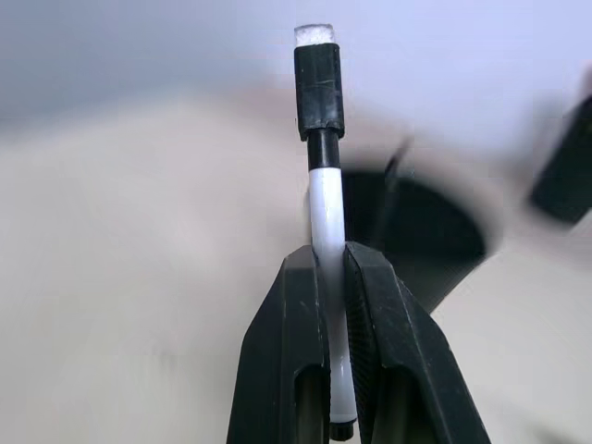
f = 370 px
<question>Give the pixel coordinates of the white marker.</question>
<answer>(326,199)</answer>
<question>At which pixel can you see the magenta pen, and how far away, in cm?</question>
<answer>I can't tell, because I don't see any magenta pen.</answer>
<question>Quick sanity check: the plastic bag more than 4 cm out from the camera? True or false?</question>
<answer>I don't see a plastic bag.</answer>
<question>Give me the depth of the point at (314,218).</question>
<answer>9.7 cm</answer>
<question>When you look at this picture and think about how far things are from the camera, which would you say is nearer, the point at (543,206) or the point at (156,376)?</question>
<answer>The point at (156,376)</answer>
